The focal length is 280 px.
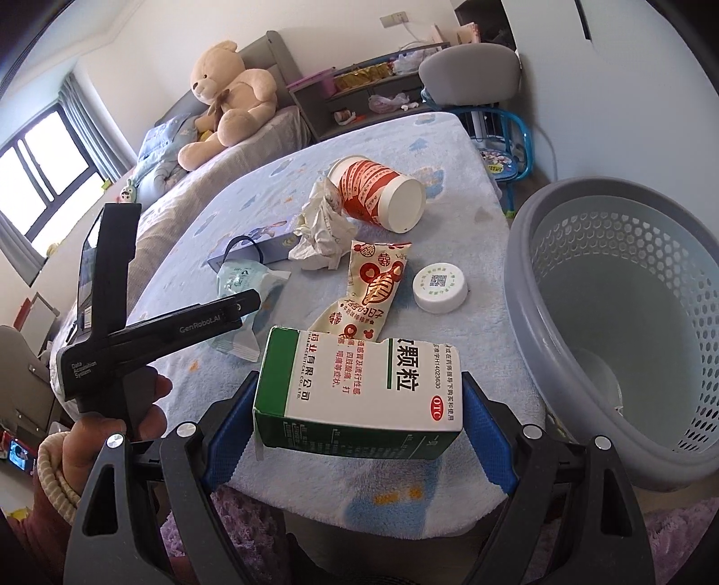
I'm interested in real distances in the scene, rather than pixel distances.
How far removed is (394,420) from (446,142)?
0.410 metres

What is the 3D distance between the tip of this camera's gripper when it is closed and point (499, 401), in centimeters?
7.8

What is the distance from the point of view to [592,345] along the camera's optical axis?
0.295 m

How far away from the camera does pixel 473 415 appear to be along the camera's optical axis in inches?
3.52

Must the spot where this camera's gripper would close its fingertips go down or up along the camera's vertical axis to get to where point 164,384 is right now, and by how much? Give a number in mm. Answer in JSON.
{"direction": "down", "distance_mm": 20}

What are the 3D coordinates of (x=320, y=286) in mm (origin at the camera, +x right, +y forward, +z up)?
(-37, 250, 13)

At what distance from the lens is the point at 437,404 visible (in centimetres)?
9.4

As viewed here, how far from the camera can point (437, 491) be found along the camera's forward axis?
0.114 m

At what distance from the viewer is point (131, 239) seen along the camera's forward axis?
12.1 centimetres

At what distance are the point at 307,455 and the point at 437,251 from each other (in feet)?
0.602

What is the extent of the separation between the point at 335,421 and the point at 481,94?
1026mm

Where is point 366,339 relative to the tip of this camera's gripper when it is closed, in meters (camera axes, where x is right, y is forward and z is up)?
(0.003, 0.056, 0.011)

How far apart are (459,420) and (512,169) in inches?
35.00

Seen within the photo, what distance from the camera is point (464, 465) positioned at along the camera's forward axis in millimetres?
118

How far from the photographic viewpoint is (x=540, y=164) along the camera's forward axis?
2.485 ft

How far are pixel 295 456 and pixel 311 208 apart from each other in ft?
0.678

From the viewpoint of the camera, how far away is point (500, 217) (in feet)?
0.719

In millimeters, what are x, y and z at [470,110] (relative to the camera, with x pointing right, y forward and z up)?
(407, 786, 708)

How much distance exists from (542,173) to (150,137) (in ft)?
7.951

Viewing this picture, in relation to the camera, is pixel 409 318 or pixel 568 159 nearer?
pixel 409 318

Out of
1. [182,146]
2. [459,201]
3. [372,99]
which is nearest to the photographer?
[459,201]

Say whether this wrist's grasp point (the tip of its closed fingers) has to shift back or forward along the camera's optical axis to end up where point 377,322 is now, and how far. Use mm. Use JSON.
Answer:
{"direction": "forward", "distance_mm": 59}

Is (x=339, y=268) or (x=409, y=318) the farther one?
(x=339, y=268)

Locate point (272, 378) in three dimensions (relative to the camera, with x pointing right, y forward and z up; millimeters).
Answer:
(-31, 93, -27)

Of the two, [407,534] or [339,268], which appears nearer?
[407,534]

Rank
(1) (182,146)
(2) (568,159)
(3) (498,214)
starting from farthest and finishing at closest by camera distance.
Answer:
(1) (182,146), (2) (568,159), (3) (498,214)

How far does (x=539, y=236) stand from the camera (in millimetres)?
182
